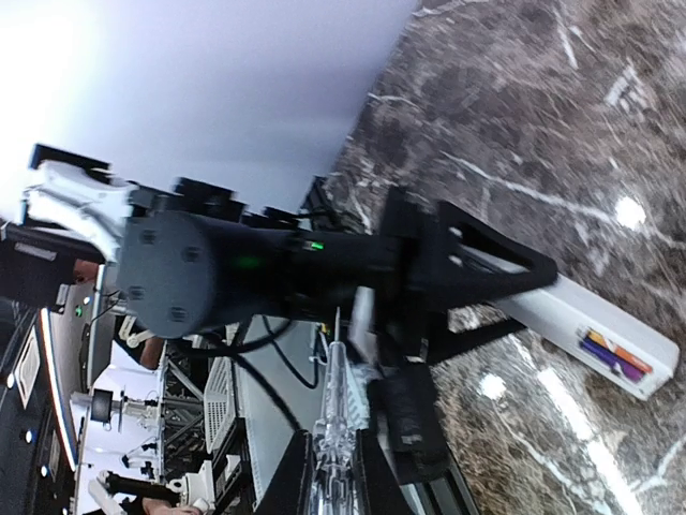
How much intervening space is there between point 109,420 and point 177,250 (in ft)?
11.690

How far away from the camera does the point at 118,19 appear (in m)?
0.432

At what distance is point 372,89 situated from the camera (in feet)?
1.895

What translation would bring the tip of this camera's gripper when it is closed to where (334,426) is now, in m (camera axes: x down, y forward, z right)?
(-0.007, -0.001, 0.000)

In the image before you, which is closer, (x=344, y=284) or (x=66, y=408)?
(x=344, y=284)

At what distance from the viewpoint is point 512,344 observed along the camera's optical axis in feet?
0.839

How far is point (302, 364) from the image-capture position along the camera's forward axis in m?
0.563

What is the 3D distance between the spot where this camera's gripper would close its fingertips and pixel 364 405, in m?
0.055

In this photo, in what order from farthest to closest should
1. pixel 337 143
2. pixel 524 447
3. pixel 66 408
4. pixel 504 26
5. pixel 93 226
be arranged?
pixel 66 408 → pixel 337 143 → pixel 504 26 → pixel 93 226 → pixel 524 447

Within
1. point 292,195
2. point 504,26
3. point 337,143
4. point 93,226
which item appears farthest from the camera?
point 292,195

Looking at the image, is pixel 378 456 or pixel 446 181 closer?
pixel 378 456

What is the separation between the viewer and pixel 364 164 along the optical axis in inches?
21.19

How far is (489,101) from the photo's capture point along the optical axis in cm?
32.9

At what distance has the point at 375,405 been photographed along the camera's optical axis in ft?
0.482

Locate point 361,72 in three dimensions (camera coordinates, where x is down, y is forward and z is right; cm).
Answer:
(-32.1, 58.0, 5.0)

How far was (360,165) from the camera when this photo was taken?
0.550 meters

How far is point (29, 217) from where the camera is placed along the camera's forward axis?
294 mm

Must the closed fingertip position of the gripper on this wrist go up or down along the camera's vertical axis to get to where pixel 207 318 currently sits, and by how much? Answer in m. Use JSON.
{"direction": "up", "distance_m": 0.028}

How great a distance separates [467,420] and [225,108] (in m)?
0.573

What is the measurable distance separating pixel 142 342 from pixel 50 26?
1.125 m

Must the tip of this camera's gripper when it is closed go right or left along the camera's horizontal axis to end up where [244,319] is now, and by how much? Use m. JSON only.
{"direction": "left", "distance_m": 0.045}

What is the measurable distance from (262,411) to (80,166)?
54.8 centimetres

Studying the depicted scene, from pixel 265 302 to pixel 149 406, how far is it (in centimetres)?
332.2

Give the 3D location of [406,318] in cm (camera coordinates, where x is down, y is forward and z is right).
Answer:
(3.1, 18.6, 3.8)

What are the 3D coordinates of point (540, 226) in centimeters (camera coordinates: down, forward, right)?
(-2.5, 25.6, 16.3)

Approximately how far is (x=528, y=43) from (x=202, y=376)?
12.657ft

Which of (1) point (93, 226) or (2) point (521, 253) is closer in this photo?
(2) point (521, 253)
